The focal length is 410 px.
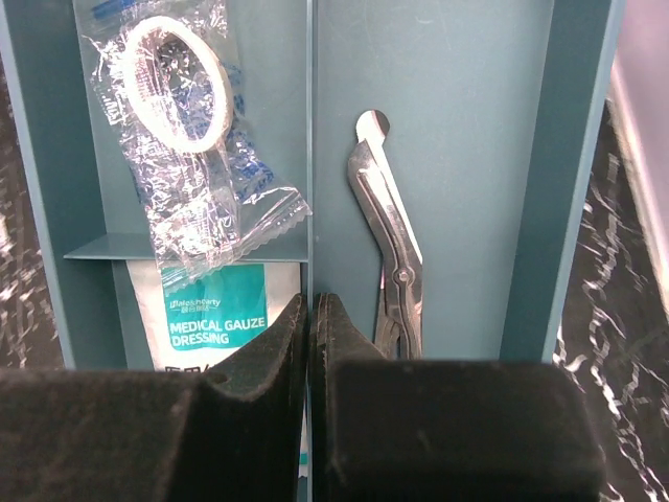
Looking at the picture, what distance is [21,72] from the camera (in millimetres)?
102

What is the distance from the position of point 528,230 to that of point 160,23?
126mm

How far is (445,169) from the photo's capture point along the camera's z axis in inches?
5.28

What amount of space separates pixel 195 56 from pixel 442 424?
0.381ft

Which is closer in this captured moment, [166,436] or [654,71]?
[166,436]

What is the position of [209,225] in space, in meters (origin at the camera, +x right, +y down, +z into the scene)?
(-0.036, -0.009, 0.119)

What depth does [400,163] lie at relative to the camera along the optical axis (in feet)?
0.437

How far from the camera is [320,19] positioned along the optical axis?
12.2 centimetres

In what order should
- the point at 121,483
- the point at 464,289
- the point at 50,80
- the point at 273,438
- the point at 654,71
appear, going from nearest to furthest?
the point at 121,483, the point at 273,438, the point at 50,80, the point at 464,289, the point at 654,71

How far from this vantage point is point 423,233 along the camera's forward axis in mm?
141

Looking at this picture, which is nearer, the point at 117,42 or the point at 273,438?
the point at 273,438

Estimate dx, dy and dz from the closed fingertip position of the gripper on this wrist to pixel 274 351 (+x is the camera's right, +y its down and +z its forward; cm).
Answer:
(-0.5, 0.4, -6.1)

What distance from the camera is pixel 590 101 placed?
0.106 metres

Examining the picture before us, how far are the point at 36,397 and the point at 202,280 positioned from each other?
4.37 inches

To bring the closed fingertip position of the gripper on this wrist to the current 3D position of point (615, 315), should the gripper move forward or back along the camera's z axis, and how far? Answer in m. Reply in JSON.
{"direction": "forward", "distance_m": 0.272}

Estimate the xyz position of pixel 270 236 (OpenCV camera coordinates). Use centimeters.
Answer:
(-1.8, -0.5, 11.7)

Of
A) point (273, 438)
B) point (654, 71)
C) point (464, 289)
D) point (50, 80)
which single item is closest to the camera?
point (273, 438)

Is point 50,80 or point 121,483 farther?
point 50,80

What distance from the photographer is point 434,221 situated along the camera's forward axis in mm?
140

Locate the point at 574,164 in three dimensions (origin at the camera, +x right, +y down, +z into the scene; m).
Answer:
(0.066, -0.025, 0.112)

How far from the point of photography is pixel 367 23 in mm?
121

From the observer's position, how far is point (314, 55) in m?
0.114

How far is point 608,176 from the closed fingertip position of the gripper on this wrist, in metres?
0.411

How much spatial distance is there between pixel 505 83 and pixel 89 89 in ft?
0.414

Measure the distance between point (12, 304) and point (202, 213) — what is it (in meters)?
0.406

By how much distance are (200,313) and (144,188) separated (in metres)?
0.047

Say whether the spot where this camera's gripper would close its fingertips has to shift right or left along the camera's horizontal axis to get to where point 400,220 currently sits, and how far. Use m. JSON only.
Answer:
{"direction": "right", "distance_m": 0.030}
